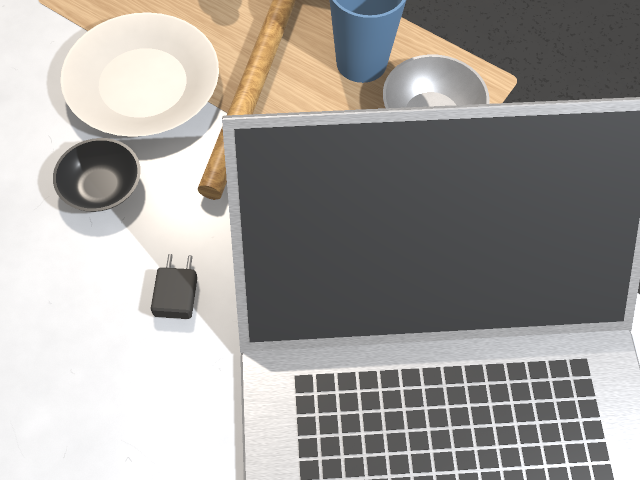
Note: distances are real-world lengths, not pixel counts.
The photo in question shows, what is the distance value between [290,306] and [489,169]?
20.7 cm

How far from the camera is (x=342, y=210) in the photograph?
2.414 feet

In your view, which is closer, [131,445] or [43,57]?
[131,445]

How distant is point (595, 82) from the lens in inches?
78.94

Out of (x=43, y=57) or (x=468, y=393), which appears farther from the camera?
(x=43, y=57)

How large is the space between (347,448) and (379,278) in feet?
0.48

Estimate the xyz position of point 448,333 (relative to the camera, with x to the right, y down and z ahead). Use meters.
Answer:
(0.116, 0.084, 0.799)

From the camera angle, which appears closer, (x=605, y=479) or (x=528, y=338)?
(x=605, y=479)

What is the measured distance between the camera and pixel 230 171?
0.71m

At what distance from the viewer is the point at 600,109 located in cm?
71.1

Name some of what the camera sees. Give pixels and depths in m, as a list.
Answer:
- plug [174,291]: 0.813 m
- bowl [96,174]: 0.890 m

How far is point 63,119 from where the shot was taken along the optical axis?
926mm

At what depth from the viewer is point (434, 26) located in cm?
207.7

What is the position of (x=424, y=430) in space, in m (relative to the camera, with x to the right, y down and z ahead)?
(0.090, 0.164, 0.762)

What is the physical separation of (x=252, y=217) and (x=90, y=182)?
234 millimetres

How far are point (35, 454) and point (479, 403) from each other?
38.6cm

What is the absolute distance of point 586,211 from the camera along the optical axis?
2.464ft

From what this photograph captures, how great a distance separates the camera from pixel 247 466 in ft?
2.44
